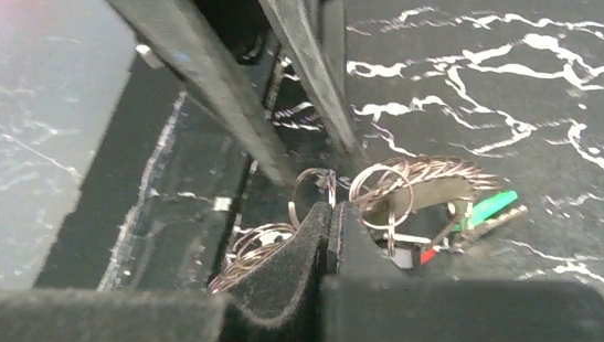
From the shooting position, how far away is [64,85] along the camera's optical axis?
0.419 m

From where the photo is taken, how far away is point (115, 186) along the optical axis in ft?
1.151

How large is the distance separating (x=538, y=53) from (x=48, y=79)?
0.393m

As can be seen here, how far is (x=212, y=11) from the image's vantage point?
177 mm

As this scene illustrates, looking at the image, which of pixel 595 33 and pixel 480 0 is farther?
pixel 480 0

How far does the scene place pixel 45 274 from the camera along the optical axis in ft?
1.093

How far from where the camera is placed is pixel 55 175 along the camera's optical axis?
0.373 metres

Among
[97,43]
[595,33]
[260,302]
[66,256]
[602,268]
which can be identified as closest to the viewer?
[260,302]

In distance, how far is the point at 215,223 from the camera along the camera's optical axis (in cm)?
31.7

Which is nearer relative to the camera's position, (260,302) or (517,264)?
(260,302)

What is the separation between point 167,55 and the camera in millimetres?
142

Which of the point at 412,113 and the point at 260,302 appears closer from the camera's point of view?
the point at 260,302

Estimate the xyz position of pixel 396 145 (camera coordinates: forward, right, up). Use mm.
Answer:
(303, 61, 17)

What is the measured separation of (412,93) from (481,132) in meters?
0.056

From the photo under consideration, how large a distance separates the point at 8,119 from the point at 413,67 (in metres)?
0.332

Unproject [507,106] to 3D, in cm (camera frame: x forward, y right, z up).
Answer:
(29.2, 13.2, 4.1)

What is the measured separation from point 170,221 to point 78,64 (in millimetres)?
189

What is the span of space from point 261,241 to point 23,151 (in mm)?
219

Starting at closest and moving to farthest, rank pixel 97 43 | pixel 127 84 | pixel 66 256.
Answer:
pixel 66 256, pixel 127 84, pixel 97 43

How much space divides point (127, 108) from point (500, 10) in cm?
29.1

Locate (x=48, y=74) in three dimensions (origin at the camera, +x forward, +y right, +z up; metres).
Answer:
(0.433, -0.215, 0.083)

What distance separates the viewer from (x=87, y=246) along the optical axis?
33.4cm

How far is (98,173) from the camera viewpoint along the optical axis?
36.1 centimetres
